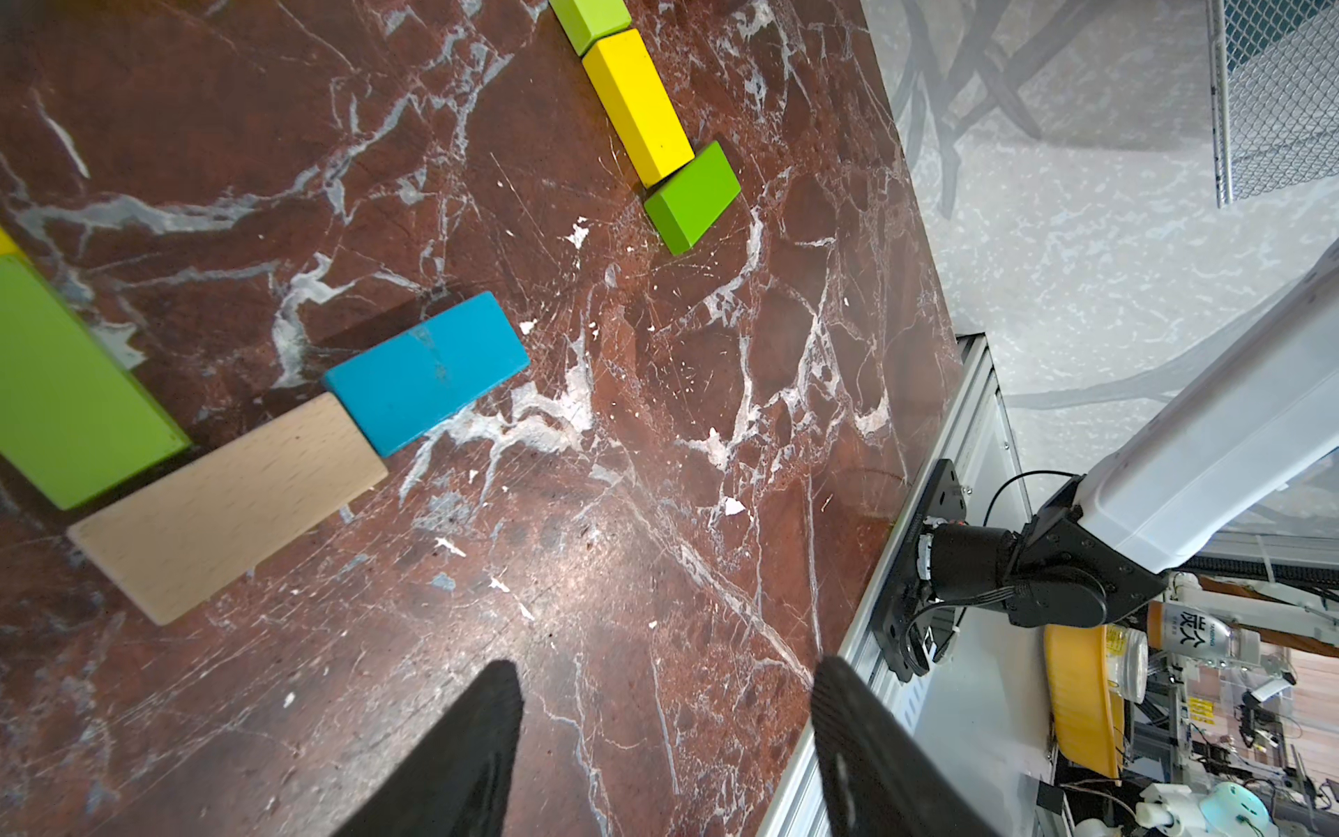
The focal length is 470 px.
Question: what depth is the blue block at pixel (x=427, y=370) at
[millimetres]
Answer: 157 millimetres

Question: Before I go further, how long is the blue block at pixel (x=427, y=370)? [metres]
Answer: 0.059 metres

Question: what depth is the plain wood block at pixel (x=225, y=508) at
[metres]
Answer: 0.123 metres

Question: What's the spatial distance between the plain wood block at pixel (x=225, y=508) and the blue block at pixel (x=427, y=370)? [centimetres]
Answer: 6.2 centimetres

